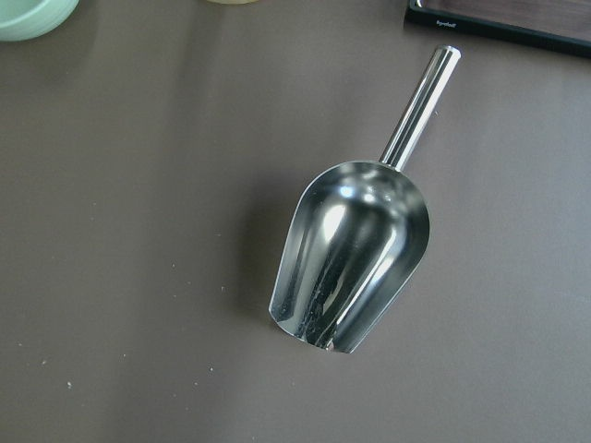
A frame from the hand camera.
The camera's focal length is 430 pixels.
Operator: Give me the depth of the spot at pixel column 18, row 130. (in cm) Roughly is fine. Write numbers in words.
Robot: thirty-six centimetres
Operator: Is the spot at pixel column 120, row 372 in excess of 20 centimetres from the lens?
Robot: yes
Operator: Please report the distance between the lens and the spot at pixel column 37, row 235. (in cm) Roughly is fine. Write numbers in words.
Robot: thirty-five centimetres
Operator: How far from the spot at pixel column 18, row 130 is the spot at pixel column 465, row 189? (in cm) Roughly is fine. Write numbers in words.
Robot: thirty-seven centimetres
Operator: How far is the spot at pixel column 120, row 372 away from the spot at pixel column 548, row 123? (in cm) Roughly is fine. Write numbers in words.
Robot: forty centimetres
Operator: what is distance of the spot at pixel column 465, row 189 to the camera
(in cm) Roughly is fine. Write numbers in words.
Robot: thirty-four centimetres
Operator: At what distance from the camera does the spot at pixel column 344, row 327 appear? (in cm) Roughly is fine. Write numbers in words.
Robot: thirty-two centimetres
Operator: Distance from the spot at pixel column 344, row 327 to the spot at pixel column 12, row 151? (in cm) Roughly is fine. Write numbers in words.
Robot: thirty-one centimetres
